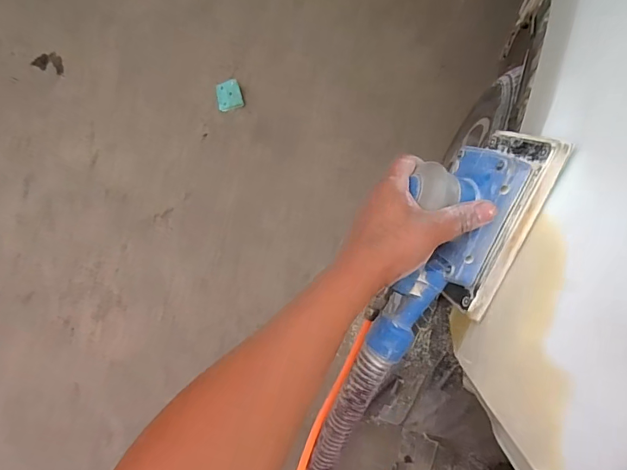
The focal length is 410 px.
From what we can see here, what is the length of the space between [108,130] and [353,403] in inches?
44.71

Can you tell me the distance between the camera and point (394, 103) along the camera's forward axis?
55.07 inches

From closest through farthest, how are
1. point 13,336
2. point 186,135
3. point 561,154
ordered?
point 561,154 < point 13,336 < point 186,135

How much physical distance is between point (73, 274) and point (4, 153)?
401 mm

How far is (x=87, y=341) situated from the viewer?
1.09 metres

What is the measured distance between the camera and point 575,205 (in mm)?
341

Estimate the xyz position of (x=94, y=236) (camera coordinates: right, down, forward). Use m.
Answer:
(-0.627, 0.004, 1.153)

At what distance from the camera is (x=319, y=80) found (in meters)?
1.33

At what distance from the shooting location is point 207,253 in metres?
1.19

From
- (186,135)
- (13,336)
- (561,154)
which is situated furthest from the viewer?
(186,135)

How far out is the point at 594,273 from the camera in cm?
32.0

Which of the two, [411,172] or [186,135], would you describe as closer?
[411,172]

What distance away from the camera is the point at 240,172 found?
1.24 metres

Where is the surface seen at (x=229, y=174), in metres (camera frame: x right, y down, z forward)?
(-0.256, -0.183, 1.237)

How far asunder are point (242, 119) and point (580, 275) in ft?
3.69

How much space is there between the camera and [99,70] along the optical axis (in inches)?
48.94

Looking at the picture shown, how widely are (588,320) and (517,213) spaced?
100 mm

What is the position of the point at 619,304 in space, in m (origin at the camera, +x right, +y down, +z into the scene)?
(0.217, 0.049, 0.303)

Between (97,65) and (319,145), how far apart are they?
72.5 centimetres

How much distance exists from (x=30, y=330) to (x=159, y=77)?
2.702 ft

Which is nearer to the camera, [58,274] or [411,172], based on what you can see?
[411,172]

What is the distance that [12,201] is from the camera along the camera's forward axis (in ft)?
3.65

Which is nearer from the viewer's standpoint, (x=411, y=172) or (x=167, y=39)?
(x=411, y=172)
